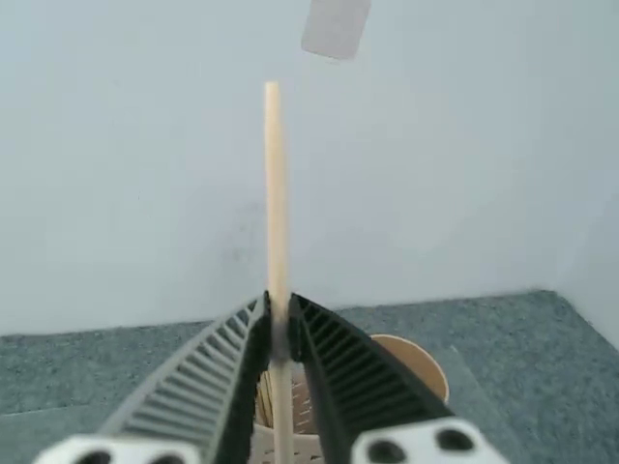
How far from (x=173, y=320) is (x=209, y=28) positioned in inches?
15.19

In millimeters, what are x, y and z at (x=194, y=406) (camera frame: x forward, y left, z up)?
(85, 20, -34)

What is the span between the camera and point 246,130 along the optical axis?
471 millimetres

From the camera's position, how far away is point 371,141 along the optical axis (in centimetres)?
51.9

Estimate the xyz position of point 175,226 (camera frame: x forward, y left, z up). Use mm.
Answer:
(527, 149, 2)

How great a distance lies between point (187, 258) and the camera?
0.561m

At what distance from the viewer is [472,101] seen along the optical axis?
0.515 meters

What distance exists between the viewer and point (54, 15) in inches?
14.41

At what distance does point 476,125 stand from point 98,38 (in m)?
0.420

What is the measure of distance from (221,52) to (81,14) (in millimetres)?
120

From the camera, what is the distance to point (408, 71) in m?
0.474

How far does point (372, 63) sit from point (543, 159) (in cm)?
30.0

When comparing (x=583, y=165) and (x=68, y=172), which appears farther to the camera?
(x=583, y=165)

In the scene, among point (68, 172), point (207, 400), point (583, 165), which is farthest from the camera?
point (583, 165)

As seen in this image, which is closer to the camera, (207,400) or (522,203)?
(207,400)

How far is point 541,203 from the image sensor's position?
2.154ft

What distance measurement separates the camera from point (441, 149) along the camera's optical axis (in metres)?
0.549
